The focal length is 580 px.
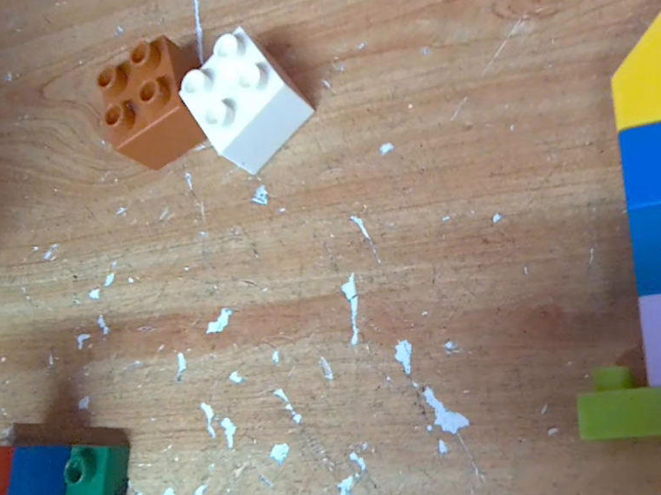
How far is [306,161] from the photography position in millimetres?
219

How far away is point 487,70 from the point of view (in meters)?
0.190

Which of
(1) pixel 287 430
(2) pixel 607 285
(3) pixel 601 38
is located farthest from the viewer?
(1) pixel 287 430

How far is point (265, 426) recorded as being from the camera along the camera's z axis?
0.655 feet

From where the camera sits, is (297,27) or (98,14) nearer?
(297,27)

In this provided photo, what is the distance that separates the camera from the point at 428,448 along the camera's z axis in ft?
0.551

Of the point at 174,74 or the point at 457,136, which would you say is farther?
the point at 174,74

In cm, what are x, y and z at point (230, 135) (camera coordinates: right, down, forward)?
(-3.0, -3.4, 21.4)

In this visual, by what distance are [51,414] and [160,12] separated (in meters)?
0.159

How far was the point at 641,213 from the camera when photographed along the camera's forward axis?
12.3 cm

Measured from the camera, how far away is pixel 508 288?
16.7 centimetres

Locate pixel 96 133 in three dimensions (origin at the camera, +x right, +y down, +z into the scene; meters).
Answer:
(-0.092, -0.043, 0.279)

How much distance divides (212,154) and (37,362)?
0.344 feet

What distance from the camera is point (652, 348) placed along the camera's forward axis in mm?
115

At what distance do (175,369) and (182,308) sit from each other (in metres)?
0.021

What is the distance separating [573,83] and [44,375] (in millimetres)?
224

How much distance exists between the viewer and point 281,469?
19.2cm

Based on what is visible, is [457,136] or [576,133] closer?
[576,133]

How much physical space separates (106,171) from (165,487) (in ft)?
0.405

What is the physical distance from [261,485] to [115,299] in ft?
0.313

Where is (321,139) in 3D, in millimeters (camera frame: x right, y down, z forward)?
(-1, -36, 218)

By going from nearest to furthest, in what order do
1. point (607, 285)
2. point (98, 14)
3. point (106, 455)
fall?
1. point (607, 285)
2. point (106, 455)
3. point (98, 14)

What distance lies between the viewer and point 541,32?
18.3 cm
